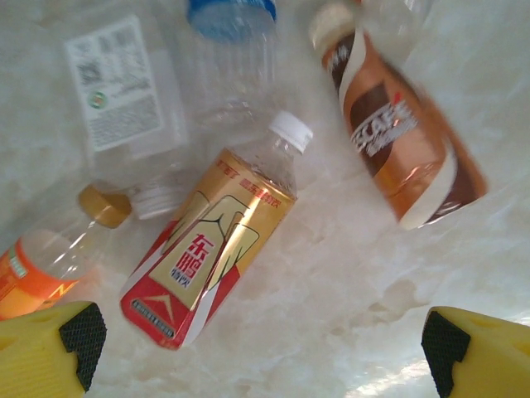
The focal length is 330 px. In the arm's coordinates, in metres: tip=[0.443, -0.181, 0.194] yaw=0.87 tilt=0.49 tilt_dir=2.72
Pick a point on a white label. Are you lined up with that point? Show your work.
White label: at (124, 91)
Going straight down, the gripper lands at: (293, 247)
Gap right in the picture: about -0.119 m
Gap up in the picture: about 0.115 m
Picture right, in the arm's axes = (cos(yaw), sin(yaw)) = (cos(0.87), sin(0.87)) = (0.645, 0.764)
Picture up, in the arm's axes = (-sin(yaw), cos(yaw)) = (-0.764, 0.645)
Move = gap right * picture right + gap up * picture up = -0.119 * (0.645, 0.764) + 0.115 * (-0.764, 0.645) = (-0.165, -0.017) m
New position = tip + move = (0.443, -0.181) + (-0.165, -0.017) = (0.278, -0.198) m
Length of the move = sqrt((-0.165)^2 + (-0.017)^2) = 0.166 m
Lined up (within 0.02 m)? 0.166 >= 0.02, so no
